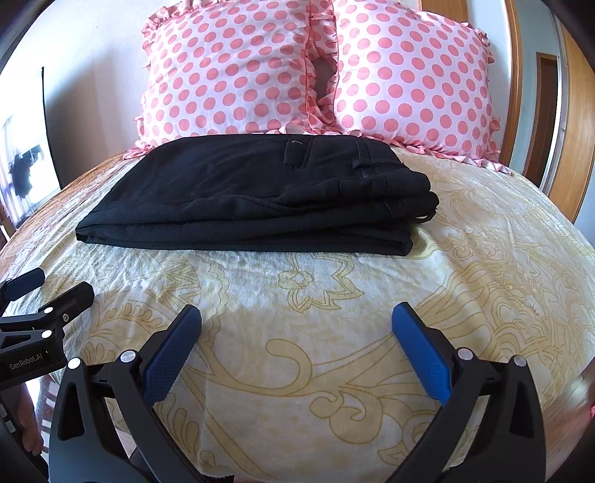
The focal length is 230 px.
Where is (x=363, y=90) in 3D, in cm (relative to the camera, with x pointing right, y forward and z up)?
(12.8, 35.8, 29.2)

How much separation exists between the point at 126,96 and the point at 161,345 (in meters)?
0.808

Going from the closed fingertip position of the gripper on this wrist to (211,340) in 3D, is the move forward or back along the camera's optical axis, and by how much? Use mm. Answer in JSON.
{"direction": "back", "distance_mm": 27}

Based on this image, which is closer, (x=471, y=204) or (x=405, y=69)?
(x=471, y=204)

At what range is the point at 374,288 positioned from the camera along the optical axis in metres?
0.128

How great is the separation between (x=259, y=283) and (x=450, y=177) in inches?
12.13

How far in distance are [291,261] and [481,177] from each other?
1.276ft

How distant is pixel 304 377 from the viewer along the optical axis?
8.8 centimetres

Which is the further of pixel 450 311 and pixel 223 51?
pixel 223 51

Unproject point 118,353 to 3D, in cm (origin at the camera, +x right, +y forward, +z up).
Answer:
(-9.7, 8.5, -6.1)

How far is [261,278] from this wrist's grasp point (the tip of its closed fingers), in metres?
0.028

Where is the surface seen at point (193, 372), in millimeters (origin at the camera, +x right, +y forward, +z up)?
(-48, 87, -62)

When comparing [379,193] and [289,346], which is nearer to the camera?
[289,346]

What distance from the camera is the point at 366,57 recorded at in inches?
12.64

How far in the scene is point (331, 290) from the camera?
12.8cm

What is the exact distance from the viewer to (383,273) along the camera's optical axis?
5.41 inches

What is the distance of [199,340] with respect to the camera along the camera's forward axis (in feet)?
0.334

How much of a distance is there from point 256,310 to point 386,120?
0.413 meters

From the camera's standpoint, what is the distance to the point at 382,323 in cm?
10.9

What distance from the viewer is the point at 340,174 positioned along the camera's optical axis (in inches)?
7.27

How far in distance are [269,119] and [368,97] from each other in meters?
0.197

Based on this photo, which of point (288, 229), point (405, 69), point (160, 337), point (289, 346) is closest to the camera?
point (160, 337)

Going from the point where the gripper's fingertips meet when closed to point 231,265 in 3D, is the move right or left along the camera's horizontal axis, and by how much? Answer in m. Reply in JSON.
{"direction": "left", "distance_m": 0.044}

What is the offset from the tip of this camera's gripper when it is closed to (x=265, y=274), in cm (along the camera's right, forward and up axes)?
(-2.0, 1.0, 1.7)

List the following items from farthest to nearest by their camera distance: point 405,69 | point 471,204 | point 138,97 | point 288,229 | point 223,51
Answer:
1. point 138,97
2. point 223,51
3. point 405,69
4. point 471,204
5. point 288,229

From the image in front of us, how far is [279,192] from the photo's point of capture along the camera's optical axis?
167 mm

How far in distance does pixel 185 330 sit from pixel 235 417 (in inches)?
1.73
